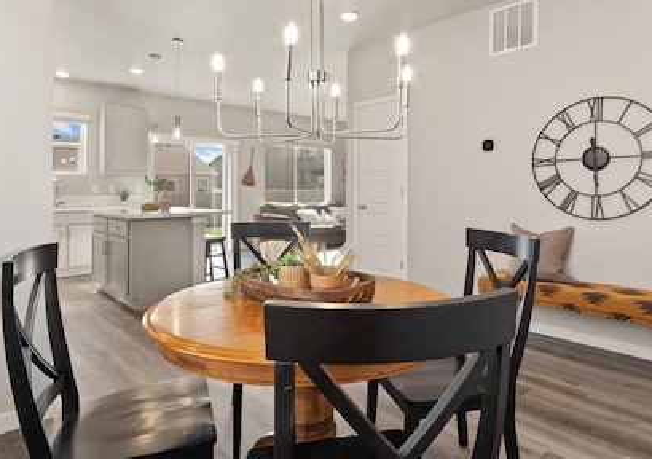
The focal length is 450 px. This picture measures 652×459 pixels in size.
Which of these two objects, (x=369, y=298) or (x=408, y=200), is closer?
(x=369, y=298)

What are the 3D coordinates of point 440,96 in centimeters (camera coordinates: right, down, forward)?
(106, -124, 408)

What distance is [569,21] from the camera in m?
3.26

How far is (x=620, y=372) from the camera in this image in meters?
2.86

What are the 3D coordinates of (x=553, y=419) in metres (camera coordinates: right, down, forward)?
(1.12, 0.93, 2.26)

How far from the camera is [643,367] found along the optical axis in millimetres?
2931

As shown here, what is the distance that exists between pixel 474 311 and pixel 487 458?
12.9 inches

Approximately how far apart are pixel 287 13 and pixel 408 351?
371 centimetres

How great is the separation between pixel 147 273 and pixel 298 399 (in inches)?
120

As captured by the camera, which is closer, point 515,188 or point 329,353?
point 329,353

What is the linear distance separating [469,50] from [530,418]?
2.97 meters

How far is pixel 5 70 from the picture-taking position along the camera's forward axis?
1.98 meters

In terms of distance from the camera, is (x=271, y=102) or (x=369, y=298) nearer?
(x=369, y=298)

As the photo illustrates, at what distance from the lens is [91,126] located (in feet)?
20.6

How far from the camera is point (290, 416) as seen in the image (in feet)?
2.62

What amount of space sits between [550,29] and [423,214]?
185 centimetres

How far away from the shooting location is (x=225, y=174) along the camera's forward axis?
26.6 ft

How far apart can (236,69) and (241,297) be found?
15.2ft

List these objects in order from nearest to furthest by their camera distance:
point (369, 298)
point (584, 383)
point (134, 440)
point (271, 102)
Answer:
point (134, 440), point (369, 298), point (584, 383), point (271, 102)

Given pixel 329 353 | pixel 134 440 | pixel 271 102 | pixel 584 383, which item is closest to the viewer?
pixel 329 353

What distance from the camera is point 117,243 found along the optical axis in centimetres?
430

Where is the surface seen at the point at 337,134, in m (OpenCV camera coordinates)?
(0.05, -0.43, 1.99)

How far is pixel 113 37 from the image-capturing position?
4.35m
